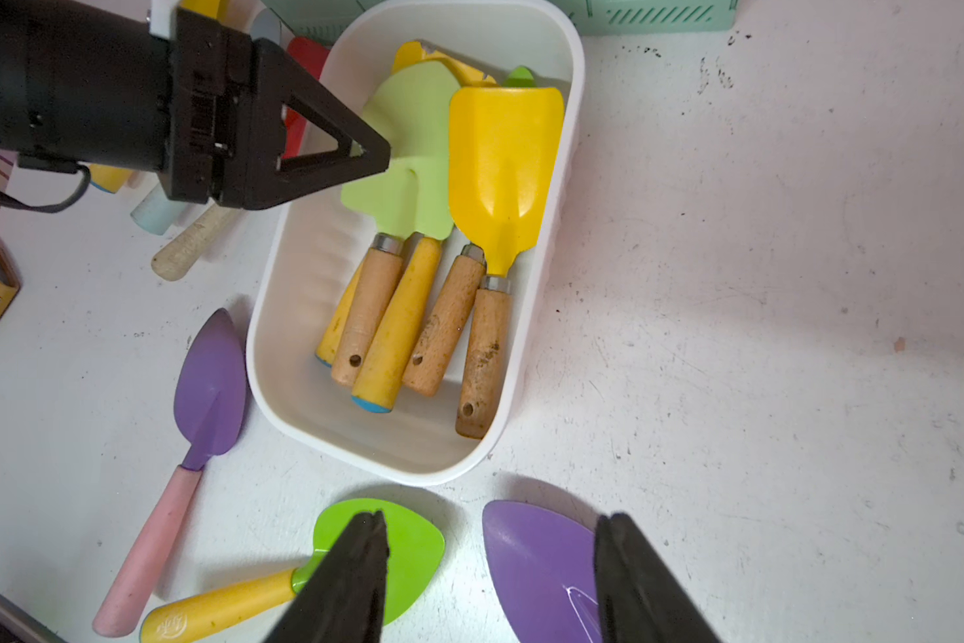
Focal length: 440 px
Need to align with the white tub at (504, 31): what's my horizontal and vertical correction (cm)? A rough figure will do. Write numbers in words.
zero centimetres right, ten centimetres up
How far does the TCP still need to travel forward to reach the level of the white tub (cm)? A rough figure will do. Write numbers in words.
twenty-four centimetres
